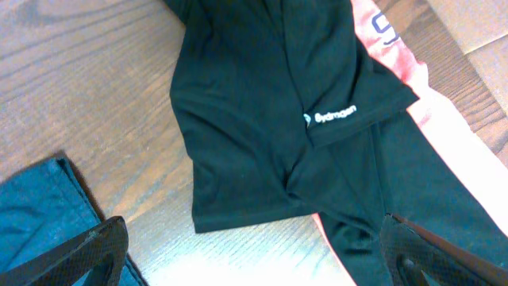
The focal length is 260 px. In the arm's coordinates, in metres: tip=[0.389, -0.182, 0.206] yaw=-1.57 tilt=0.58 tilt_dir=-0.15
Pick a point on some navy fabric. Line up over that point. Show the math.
Navy fabric: at (48, 213)
Where the gripper would land: (234, 197)
Gap right in the image ≈ -0.206 m
Gap up in the image ≈ -0.019 m
Image right, in the arm's axes = (cos(yaw), sin(yaw)) = (cos(-1.57), sin(-1.57)) = (0.001, -1.000)
Image up, in the arm's axes = (-sin(yaw), cos(yaw)) = (1.000, 0.001)
Move = gap right * image right + gap up * image up = -0.206 * (0.001, -1.000) + (-0.019) * (1.000, 0.001) = (-0.019, 0.206) m
Target = tip + move = (0.389, -0.182) + (-0.019, 0.206) = (0.370, 0.024) m
Length of the move = sqrt((-0.019)^2 + 0.206^2) = 0.207 m
Lined up before moving (within 0.02 m)? 0.207 >= 0.02, so no
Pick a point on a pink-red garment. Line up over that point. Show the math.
Pink-red garment: at (475, 165)
Where the gripper would land: (234, 197)
Gap right in the image ≈ 0.313 m
Gap up in the image ≈ 0.041 m
Image right, in the arm's axes = (cos(yaw), sin(yaw)) = (cos(-1.57), sin(-1.57)) = (0.001, -1.000)
Image up, in the arm's axes = (-sin(yaw), cos(yaw)) = (1.000, 0.001)
Move = gap right * image right + gap up * image up = 0.313 * (0.001, -1.000) + 0.041 * (1.000, 0.001) = (0.041, -0.313) m
Target = tip + move = (0.389, -0.182) + (0.041, -0.313) = (0.430, -0.495) m
Length of the move = sqrt(0.041^2 + (-0.313)^2) = 0.316 m
Lined up before moving (within 0.02 m)? 0.316 >= 0.02, so no
